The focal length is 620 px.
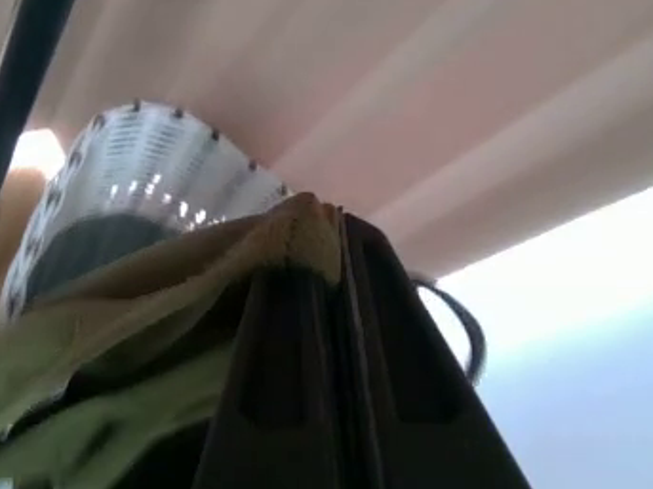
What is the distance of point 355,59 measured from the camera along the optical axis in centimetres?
69.2

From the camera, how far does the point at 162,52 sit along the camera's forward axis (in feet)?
2.157

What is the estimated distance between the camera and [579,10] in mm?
644

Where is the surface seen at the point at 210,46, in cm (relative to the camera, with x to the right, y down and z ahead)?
(-12.4, -21.1, 65.3)

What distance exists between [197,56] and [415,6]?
0.235 metres

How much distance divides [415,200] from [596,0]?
39.6cm

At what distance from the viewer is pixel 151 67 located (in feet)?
2.227

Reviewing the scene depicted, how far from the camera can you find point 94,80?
0.701 meters

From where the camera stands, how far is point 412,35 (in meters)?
0.665

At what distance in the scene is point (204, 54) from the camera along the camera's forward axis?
0.661 metres

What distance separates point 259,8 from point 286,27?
37 mm

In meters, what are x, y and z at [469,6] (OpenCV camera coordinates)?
(0.143, -0.239, 0.634)

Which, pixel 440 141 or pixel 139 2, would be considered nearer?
pixel 139 2

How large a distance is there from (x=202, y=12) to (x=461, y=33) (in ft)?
0.891

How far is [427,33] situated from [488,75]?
10.3 centimetres

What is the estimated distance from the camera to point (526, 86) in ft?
2.441

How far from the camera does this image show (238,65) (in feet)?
2.245

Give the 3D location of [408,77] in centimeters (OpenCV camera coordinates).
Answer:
(9.4, -19.2, 72.2)

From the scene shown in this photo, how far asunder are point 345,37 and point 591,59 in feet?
0.907
